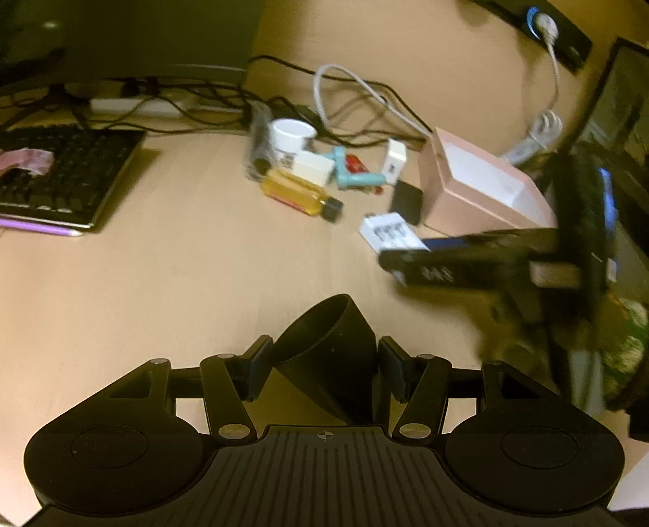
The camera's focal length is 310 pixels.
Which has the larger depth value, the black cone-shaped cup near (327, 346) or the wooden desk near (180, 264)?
the wooden desk

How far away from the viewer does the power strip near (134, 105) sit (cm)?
36.0 centimetres

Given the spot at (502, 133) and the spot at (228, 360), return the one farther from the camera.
the spot at (502, 133)

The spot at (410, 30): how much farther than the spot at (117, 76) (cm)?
9.7 centimetres

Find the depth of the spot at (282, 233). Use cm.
27.3 centimetres

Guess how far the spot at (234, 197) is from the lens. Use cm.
29.3 centimetres

